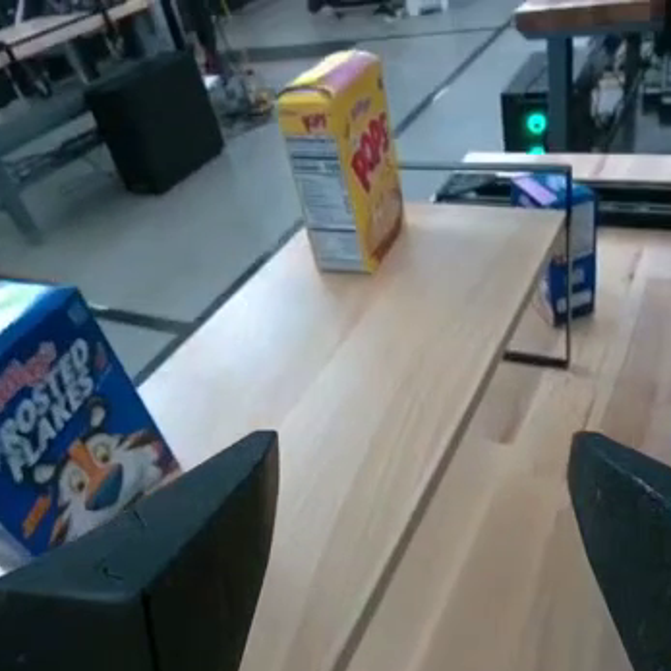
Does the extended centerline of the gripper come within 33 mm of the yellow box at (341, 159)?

Nope

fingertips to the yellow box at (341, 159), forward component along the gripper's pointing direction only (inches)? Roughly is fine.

12 in

